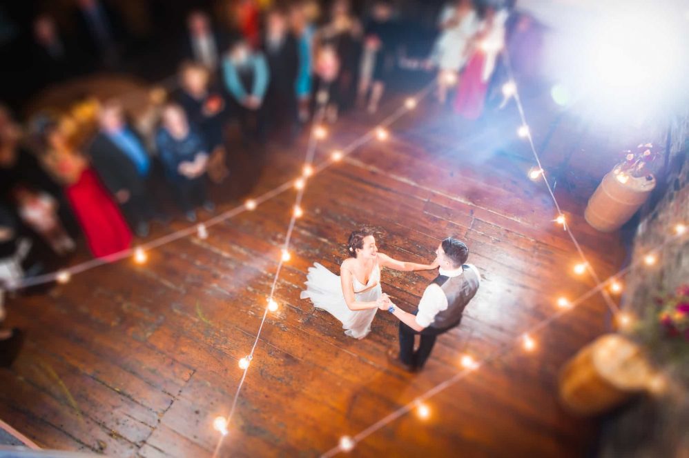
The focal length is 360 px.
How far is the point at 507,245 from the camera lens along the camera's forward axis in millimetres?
2330

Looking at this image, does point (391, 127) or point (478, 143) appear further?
point (391, 127)

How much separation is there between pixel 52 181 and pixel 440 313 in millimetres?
3968

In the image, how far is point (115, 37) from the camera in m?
6.51

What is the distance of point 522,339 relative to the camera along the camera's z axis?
2256 millimetres

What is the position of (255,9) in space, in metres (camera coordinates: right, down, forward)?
(-1.33, -3.29, 5.42)

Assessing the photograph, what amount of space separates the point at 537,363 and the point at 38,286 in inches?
166

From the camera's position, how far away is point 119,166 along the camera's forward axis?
3.48 meters

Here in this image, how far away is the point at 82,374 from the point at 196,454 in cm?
117

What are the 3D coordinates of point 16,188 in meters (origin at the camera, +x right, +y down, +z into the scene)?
(-2.99, -0.37, 3.30)

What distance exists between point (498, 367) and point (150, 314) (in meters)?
2.65

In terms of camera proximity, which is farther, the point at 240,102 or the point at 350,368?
the point at 240,102

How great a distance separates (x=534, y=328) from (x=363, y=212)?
1.35 metres

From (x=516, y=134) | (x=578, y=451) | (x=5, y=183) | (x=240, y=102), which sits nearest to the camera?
(x=578, y=451)

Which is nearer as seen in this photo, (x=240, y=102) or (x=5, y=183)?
(x=5, y=183)

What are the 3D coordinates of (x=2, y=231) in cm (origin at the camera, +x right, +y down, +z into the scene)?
(-290, 2, 307)

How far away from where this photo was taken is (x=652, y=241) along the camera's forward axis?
2.42 meters

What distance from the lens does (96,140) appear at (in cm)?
335

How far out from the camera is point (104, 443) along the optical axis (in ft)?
8.02

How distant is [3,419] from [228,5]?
23.4 ft

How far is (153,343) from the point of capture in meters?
2.78

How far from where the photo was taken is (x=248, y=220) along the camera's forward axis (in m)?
3.43

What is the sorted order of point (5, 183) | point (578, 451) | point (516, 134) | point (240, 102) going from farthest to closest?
point (240, 102) > point (5, 183) > point (516, 134) > point (578, 451)
